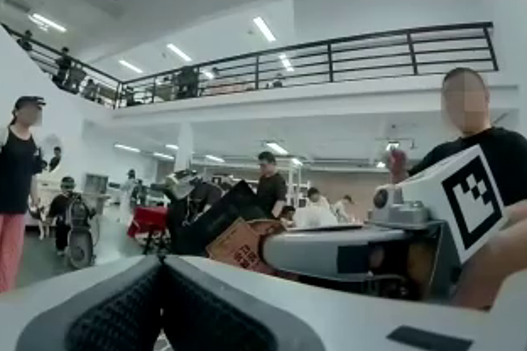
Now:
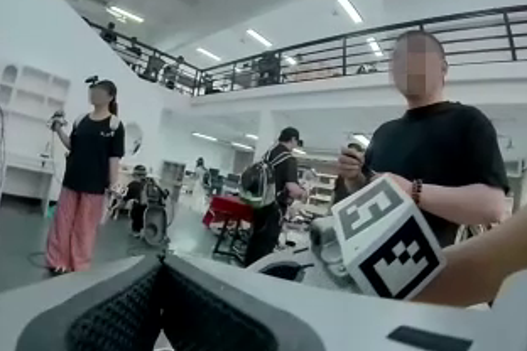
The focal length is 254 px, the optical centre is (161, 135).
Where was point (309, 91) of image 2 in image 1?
[226, 104]
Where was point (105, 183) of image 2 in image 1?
[23, 201]
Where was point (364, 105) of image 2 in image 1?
[276, 116]
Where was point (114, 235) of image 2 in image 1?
[37, 255]
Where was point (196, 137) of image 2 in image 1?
[118, 148]
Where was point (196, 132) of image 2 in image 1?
[118, 143]
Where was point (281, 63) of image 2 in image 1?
[199, 77]
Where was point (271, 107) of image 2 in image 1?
[190, 119]
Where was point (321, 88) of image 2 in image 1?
[237, 101]
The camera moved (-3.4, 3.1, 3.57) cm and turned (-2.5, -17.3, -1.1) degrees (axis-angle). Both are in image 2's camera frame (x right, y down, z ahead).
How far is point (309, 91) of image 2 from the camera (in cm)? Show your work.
In image 1: (226, 104)
Lens distortion: too large to triangulate
Estimated depth ≈ 483.7 cm
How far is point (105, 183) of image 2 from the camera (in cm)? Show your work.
In image 1: (23, 201)
Lens distortion: too large to triangulate
Estimated depth ≈ 223.1 cm
